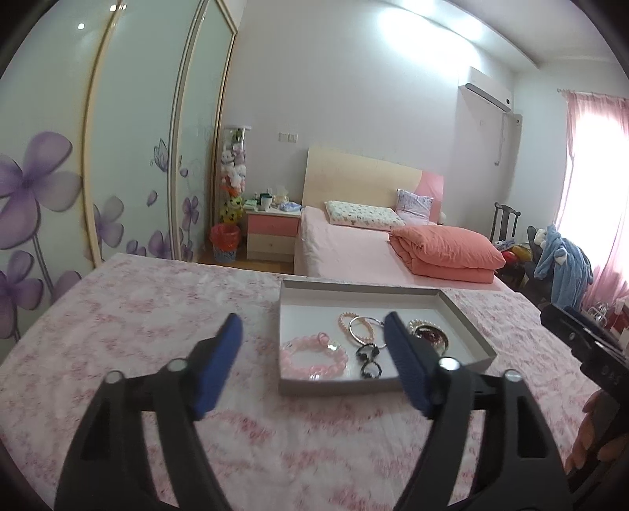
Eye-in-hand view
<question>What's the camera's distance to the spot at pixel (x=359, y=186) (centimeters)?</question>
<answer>222.8 cm</answer>
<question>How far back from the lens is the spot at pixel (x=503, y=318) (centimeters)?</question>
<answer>42.7 cm</answer>
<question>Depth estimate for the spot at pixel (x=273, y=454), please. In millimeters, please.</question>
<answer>168 mm</answer>
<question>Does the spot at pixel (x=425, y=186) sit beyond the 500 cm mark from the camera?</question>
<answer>No</answer>
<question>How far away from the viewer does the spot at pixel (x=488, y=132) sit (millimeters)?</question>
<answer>2094 mm</answer>
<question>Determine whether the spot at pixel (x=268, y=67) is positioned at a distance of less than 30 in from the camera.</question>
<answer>No</answer>
